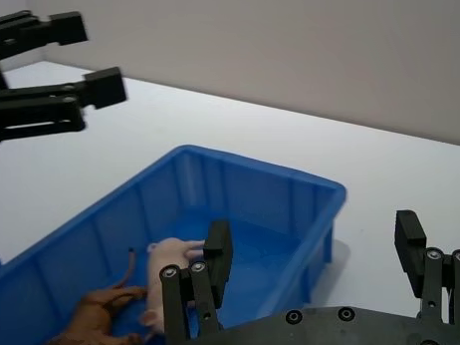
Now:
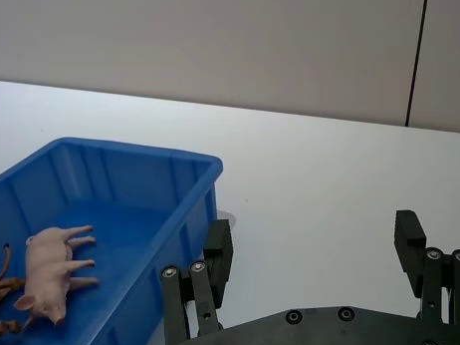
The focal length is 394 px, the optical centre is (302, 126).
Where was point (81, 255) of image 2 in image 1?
hidden
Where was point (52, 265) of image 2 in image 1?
hidden
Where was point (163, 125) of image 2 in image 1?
[272, 135]
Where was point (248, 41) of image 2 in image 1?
[367, 54]
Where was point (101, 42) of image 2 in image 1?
[218, 47]
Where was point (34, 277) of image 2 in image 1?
[155, 290]
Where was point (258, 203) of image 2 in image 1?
[374, 236]
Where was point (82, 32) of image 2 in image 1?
[201, 36]
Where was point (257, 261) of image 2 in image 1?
[377, 306]
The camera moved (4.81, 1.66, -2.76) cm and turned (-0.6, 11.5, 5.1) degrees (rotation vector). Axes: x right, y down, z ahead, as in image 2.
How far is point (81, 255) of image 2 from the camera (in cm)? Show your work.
Same point in image 1: hidden, so can't triangulate
Depth: about 34.1 cm
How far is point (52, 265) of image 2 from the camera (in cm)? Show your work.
Same point in image 1: hidden, so can't triangulate
Depth: about 29.9 cm
